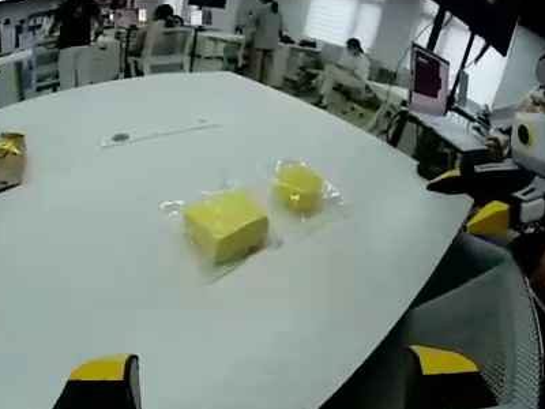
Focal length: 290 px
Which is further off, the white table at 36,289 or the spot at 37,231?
The spot at 37,231

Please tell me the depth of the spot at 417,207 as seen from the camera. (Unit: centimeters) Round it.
56cm

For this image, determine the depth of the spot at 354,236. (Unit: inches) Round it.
17in

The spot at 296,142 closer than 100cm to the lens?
Yes

